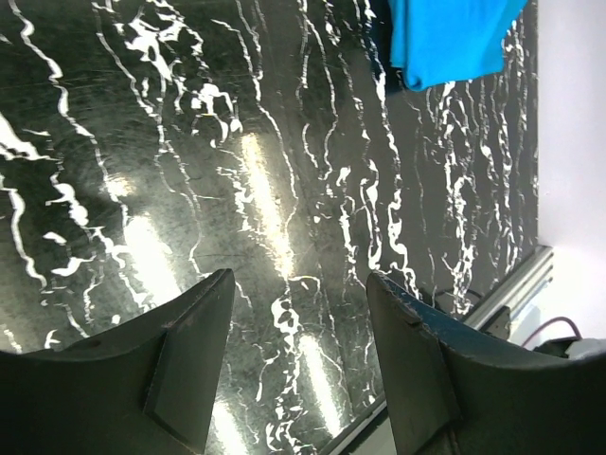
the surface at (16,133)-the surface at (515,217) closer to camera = surface at (16,133)
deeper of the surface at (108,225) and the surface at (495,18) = surface at (495,18)
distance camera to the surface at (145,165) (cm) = 25
